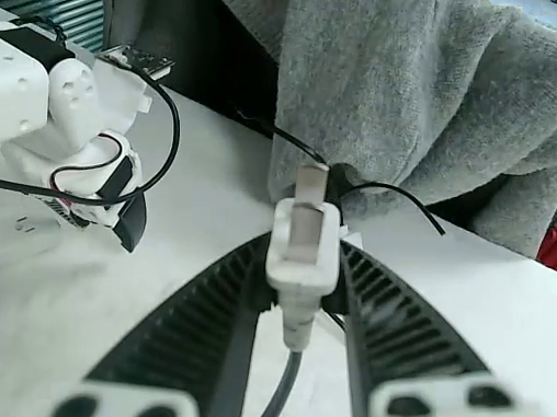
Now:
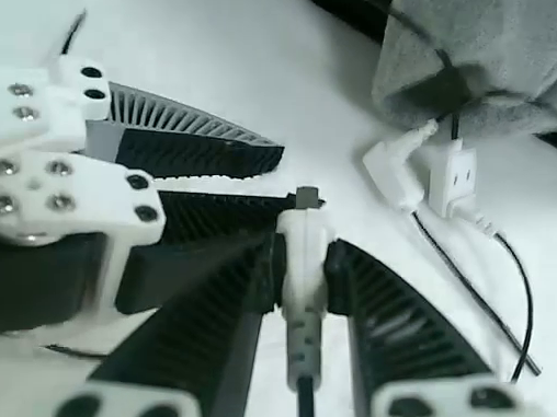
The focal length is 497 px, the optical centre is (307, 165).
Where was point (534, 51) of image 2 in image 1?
[390, 151]
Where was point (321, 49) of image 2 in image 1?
[224, 152]
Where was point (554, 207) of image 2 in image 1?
[437, 272]
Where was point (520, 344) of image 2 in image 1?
hidden
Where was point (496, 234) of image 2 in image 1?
hidden
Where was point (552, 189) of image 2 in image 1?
[434, 256]
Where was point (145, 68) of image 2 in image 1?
hidden
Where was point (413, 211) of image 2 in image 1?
hidden
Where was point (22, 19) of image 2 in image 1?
out of view
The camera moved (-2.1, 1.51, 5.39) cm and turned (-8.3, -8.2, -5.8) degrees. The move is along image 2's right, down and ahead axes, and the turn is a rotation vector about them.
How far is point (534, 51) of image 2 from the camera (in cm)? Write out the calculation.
In image 1: (390, 151)
Lens distortion: small
Without the rotation = (390, 151) rotated by (8.3, 8.2, 5.8) degrees = (472, 89)
Parallax in x = 472 − 534 = -62 px
Pixels from centre = 472 − 307 = 165 px
Depth = (focal length × move right − pixels from centre × move ahead) ÷ parallax = (497 × (-2.1) − 165 × 5.39) ÷ (-62) = (-1043.7 − 889.35) ÷ (-62) = -1933.05 ÷ (-62) = 31.2 cm
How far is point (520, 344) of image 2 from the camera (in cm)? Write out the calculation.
In image 1: hidden, so can't triangulate
Estimated depth ≈ 33.4 cm
